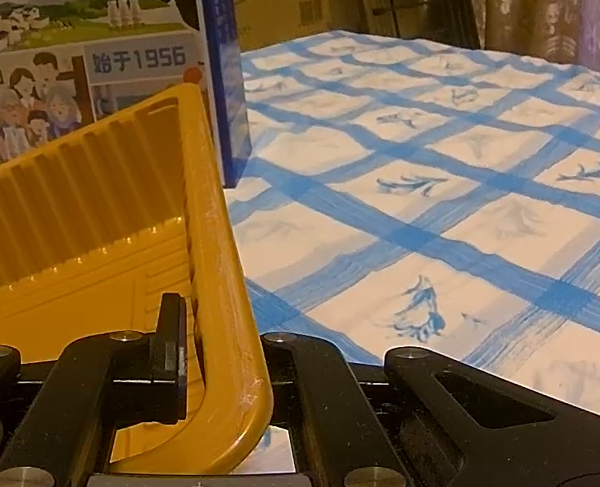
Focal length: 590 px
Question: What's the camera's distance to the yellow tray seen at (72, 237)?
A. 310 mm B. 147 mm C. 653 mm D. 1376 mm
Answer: A

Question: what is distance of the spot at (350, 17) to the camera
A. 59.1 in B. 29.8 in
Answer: A

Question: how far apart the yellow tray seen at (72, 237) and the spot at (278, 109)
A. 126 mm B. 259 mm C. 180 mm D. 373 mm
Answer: D

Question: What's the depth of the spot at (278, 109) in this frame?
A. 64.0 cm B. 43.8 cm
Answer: A

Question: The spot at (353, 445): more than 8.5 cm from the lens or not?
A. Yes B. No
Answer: B

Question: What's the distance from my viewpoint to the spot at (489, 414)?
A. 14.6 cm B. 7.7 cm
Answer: B

